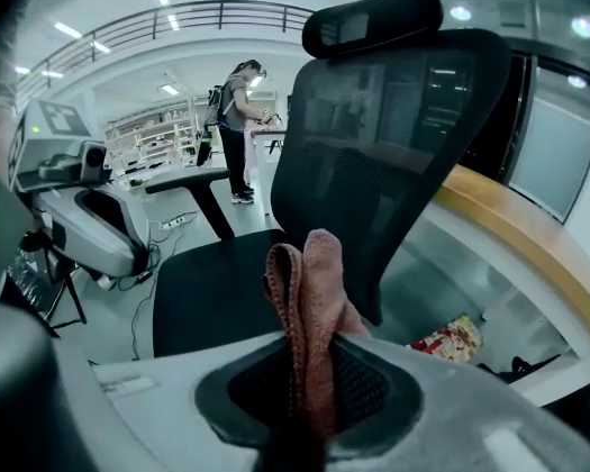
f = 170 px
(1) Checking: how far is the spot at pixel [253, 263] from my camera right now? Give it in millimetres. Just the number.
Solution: 498
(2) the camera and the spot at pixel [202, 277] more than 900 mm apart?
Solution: no
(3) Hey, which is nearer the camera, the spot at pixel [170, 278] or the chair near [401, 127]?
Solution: chair near [401, 127]
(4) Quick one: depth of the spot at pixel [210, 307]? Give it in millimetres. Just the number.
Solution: 376
